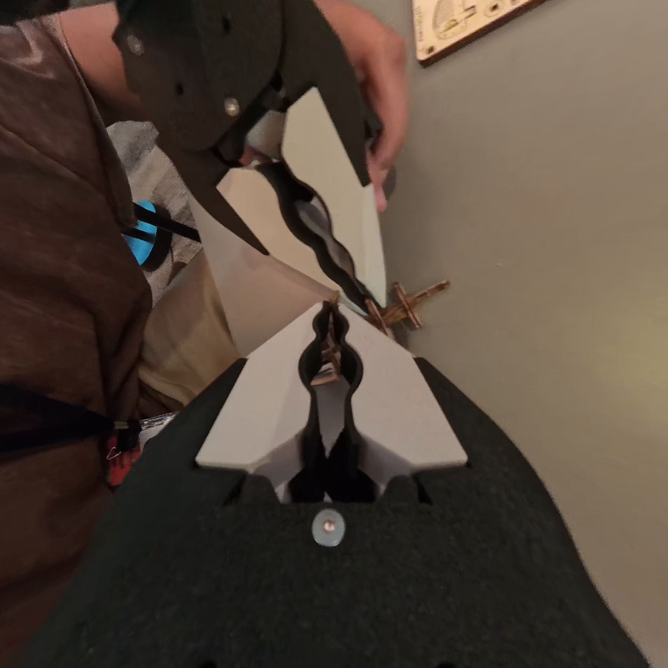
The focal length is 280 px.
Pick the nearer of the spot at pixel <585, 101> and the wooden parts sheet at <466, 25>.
spot at pixel <585, 101>

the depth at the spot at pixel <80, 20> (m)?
0.275

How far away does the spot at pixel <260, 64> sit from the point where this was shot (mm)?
105

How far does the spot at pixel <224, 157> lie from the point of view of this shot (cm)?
12.9

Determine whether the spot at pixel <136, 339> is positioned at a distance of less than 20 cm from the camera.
nope

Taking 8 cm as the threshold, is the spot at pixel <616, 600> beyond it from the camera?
yep

